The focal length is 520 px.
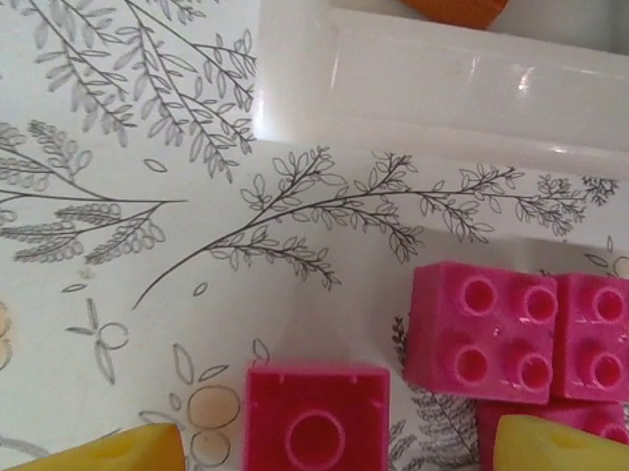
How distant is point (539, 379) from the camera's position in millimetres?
120

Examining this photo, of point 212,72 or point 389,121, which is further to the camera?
point 212,72

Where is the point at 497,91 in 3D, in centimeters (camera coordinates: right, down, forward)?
(4.0, -3.1, 11.2)

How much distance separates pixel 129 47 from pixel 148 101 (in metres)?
0.015

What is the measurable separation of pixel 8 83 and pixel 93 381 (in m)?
0.077

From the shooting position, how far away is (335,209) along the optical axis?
0.463 feet

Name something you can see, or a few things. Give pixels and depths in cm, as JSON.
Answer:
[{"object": "white tray", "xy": [485, 69], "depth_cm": 10.8}]

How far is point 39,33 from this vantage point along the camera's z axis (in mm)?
135

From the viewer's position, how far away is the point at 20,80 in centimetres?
13.3

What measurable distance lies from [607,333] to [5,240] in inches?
5.92

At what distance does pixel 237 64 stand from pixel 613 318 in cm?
11.7

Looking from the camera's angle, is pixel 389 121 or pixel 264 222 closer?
pixel 389 121

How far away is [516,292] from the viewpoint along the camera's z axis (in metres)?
0.123

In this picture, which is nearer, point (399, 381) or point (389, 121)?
point (389, 121)

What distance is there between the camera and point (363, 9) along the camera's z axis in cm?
14.8

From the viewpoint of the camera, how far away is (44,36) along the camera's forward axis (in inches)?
5.34

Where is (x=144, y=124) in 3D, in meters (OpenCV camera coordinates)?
(-0.044, -0.029, 0.136)

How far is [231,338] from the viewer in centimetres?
13.2
